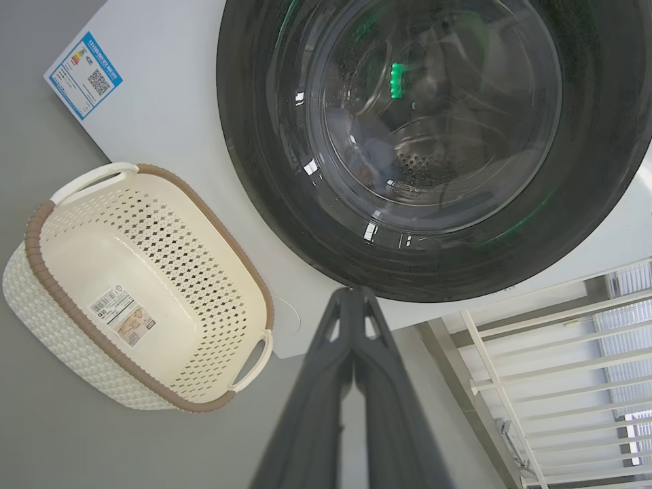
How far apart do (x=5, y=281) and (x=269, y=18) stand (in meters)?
0.367

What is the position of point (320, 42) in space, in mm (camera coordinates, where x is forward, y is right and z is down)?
(358, -7, -221)

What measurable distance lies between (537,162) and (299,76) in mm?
289

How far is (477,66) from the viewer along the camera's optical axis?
13.49 inches

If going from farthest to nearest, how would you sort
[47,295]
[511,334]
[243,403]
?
[511,334]
[243,403]
[47,295]

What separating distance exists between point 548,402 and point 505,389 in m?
0.220

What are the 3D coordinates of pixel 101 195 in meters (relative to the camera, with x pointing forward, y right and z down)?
(0.402, -0.258, -0.056)

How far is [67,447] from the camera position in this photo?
370 mm

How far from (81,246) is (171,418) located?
10.16 inches

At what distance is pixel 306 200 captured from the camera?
421mm

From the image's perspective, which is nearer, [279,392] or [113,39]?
[113,39]

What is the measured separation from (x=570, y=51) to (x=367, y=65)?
0.210 meters

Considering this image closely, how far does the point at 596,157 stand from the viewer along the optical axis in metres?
0.311

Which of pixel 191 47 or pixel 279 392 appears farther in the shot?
pixel 279 392

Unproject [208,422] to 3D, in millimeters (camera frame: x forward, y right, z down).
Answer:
(518, -175, 268)

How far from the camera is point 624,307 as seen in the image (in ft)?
4.112

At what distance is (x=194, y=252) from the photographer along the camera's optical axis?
0.512 m

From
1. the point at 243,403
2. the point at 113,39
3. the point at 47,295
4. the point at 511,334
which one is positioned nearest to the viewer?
the point at 47,295

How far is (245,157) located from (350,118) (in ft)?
0.454

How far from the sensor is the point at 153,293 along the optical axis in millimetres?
512

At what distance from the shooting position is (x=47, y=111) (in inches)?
18.51

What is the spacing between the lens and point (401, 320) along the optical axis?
1.734ft

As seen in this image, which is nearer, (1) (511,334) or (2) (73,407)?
(2) (73,407)
